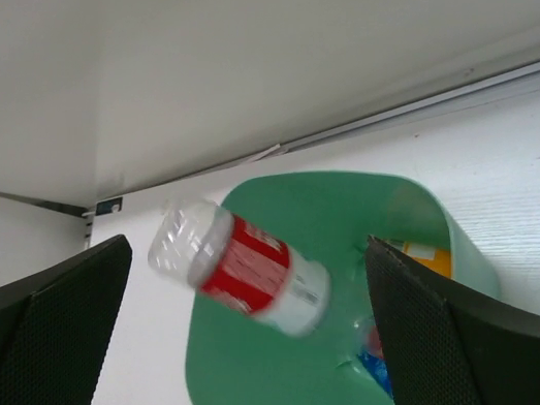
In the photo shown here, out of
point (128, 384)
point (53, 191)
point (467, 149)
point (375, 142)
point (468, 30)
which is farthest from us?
point (53, 191)

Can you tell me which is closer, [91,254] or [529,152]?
[91,254]

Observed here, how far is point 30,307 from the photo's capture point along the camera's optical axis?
86 millimetres

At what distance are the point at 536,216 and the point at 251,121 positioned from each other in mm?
387

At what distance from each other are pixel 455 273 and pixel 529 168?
286mm

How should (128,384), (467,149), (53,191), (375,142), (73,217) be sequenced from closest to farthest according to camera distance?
(467,149) < (375,142) < (128,384) < (53,191) < (73,217)

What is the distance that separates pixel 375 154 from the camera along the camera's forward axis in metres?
0.571

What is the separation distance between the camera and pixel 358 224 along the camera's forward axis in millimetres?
421

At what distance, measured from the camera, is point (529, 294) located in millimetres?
425

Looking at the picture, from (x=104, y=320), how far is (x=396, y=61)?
453mm

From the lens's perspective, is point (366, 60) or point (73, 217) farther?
point (73, 217)

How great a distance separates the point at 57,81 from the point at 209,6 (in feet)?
0.792

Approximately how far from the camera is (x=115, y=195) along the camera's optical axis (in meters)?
0.938

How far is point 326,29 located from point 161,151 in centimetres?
39.1

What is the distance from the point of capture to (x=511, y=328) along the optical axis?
0.070 m

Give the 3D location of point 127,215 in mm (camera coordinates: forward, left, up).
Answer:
(897, 319, -29)

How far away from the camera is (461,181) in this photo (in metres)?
0.494

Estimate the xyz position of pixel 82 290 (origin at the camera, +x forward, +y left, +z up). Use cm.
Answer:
(11.0, 5.2, -2.4)

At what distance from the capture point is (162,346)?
2.398ft

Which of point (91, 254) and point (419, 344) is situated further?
point (91, 254)

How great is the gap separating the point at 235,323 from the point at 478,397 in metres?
0.323

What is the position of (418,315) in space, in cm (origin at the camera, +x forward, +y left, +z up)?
(9.8, -3.6, -2.7)

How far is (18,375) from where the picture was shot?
8.2cm
